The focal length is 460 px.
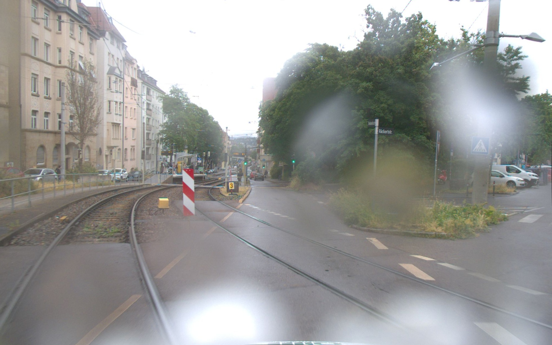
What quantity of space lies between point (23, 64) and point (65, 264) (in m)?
42.9

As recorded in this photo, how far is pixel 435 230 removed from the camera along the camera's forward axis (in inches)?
449

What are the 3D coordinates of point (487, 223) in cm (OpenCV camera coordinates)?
(621, 154, 1394)

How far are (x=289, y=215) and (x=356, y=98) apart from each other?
1750 cm

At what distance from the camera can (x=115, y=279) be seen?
5.89 metres

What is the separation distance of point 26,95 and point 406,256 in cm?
4394

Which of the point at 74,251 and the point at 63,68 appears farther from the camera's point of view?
the point at 63,68

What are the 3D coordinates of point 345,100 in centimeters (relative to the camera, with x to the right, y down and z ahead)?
(427, -437, 3065)

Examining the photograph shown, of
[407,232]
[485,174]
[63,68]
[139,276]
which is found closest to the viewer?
[139,276]

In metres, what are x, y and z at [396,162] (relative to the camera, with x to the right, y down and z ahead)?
(8.24, -0.51, 33.02)

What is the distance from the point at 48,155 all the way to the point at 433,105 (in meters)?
38.4

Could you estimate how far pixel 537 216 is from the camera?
17316 mm

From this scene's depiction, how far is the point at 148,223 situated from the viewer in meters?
12.3

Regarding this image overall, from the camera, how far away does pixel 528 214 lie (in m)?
17.9

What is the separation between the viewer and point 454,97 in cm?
3904

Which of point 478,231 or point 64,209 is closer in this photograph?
point 478,231

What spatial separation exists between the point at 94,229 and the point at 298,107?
4022 cm

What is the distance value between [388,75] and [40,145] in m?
35.0

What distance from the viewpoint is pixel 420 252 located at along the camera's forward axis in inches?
344

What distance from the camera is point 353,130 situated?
31.4m

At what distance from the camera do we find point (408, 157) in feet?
110

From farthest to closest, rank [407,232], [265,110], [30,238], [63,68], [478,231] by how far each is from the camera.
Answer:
[265,110], [63,68], [478,231], [407,232], [30,238]

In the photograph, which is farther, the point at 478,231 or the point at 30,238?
the point at 478,231
